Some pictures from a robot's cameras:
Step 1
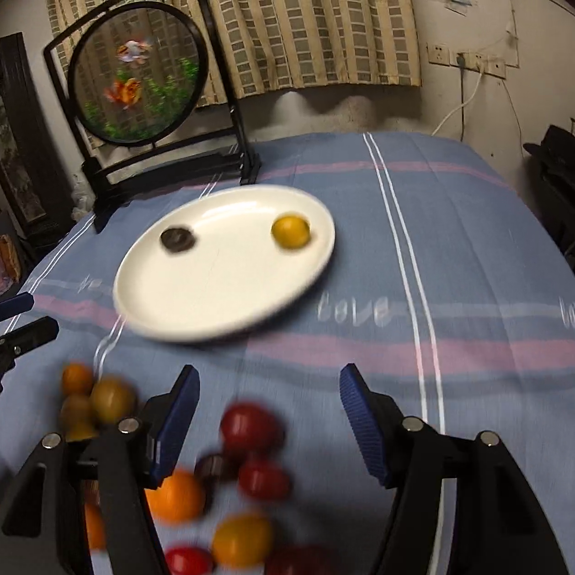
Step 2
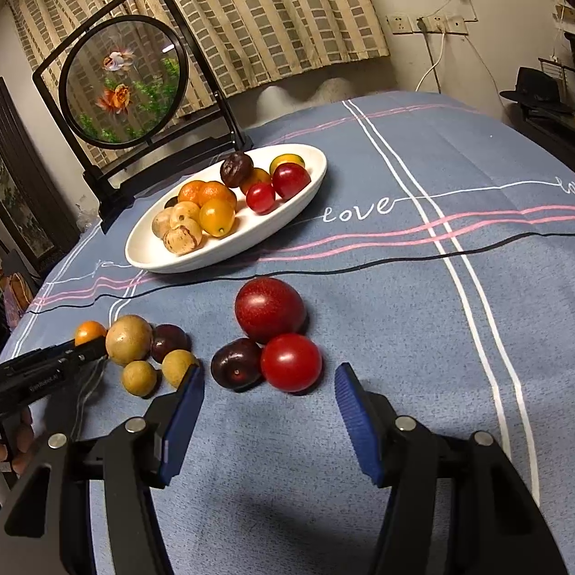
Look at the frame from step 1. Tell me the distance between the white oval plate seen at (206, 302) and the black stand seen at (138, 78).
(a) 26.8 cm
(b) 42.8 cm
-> b
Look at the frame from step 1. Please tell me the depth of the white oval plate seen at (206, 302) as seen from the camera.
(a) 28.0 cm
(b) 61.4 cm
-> a
